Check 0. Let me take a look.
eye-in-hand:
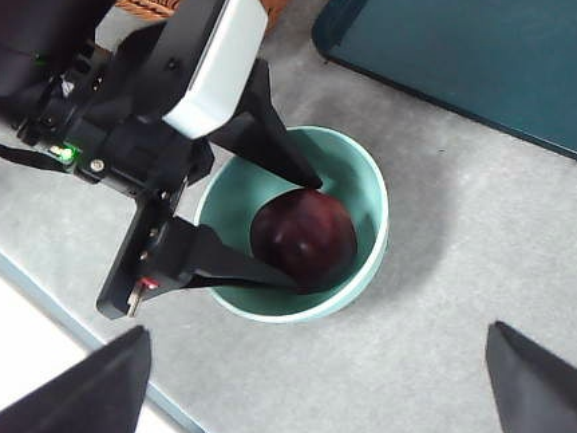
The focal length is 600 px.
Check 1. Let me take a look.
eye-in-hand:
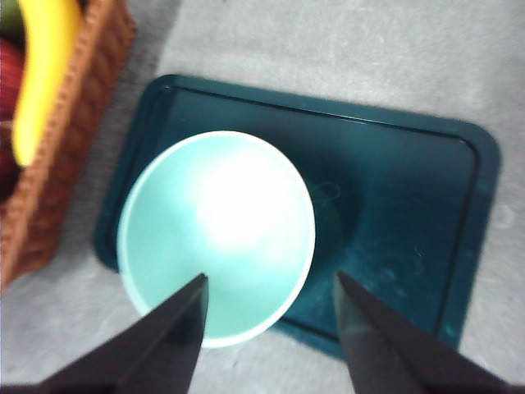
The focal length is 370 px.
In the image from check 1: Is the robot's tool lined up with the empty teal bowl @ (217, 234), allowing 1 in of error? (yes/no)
no
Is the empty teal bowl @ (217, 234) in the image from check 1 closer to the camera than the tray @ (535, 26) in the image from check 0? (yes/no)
yes
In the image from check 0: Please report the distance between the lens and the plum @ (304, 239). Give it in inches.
approximately 13.1 in
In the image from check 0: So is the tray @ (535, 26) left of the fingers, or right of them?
right
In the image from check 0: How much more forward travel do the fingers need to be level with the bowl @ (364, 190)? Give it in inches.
approximately 9.6 in
